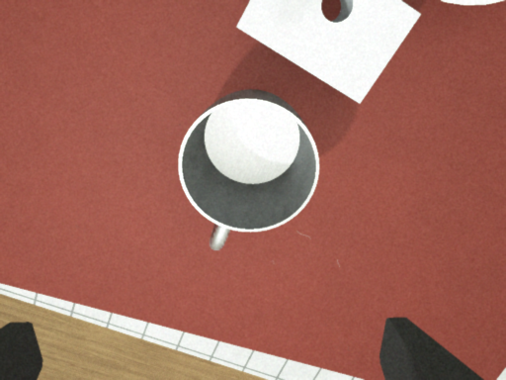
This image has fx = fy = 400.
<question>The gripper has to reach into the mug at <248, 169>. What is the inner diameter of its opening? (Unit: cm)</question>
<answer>Around 8 centimeters</answer>
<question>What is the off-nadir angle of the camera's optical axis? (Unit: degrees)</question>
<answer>Around 23°</answer>
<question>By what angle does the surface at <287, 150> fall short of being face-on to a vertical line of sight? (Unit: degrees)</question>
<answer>Around 0°</answer>
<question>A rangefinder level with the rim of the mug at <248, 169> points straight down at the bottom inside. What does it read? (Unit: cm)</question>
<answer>Around 7 centimeters</answer>
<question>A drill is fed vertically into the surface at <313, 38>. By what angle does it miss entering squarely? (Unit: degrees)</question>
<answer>Around 0°</answer>
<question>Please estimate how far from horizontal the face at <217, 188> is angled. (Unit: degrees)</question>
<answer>Around 85°</answer>
